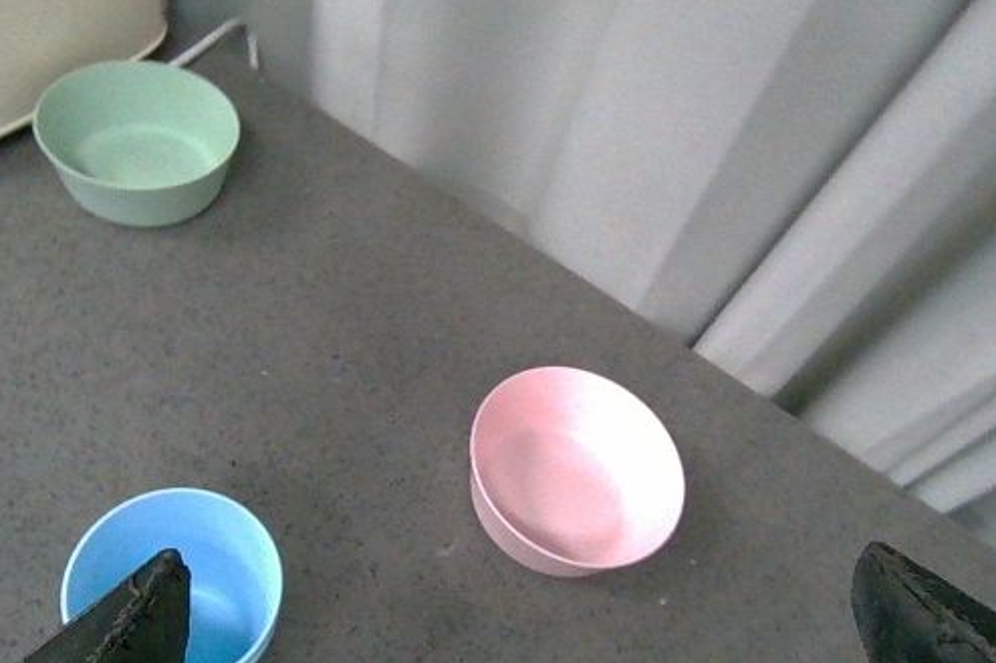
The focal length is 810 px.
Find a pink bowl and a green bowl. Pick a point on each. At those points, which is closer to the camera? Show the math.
Pink bowl: pixel (575, 464), depth ≈ 48.2 cm
Green bowl: pixel (140, 138), depth ≈ 55.3 cm
Depths: 48.2 < 55.3
Closer to the camera: pink bowl
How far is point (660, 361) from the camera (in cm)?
55.5
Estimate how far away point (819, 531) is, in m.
0.50
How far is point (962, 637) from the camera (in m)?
0.08
